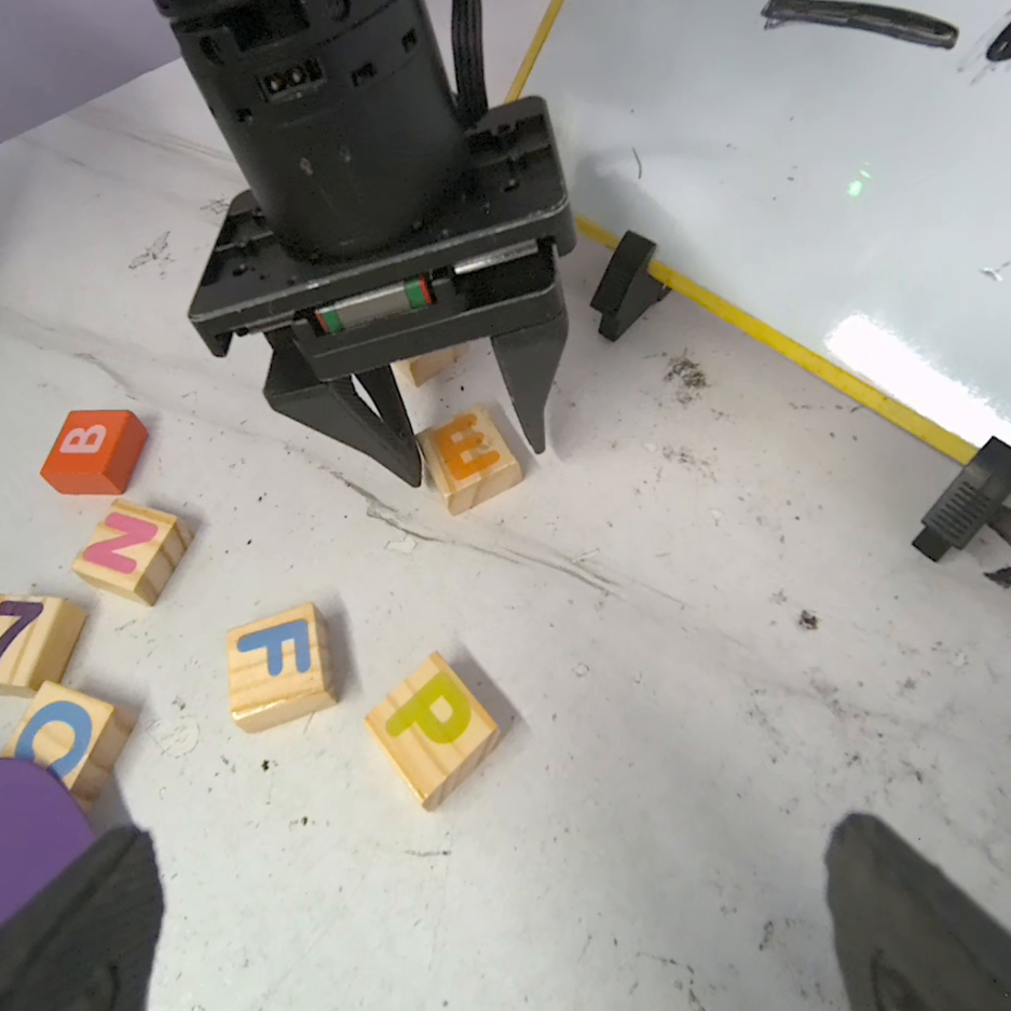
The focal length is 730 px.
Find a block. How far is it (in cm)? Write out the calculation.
Location: (432, 728)
Endpoints: (396, 688), (468, 774)
Size in the image = √((468 - 396)² + (774 - 688)²) = 112 px
Physical size ≈ 3.2 cm
Depth = focal length · physical size / size in the image = 730 · 3.2 / 112 = 20.9 cm
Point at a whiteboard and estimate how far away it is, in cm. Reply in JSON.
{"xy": [971, 221], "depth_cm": 22.5}
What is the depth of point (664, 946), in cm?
19.1
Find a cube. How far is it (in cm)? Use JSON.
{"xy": [22, 647], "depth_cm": 24.9}
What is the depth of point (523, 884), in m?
0.20
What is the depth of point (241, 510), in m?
0.28
